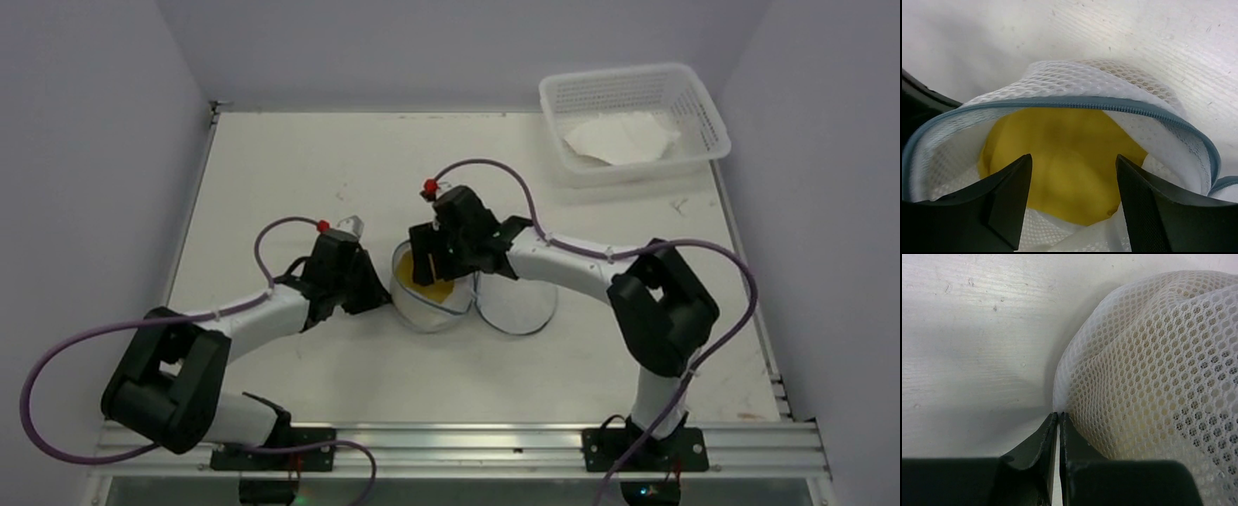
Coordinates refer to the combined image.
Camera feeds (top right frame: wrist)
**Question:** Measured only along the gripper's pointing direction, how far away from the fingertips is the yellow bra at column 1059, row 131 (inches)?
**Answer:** 1.9 in

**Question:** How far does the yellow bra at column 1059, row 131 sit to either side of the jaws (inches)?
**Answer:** 0.5 in left

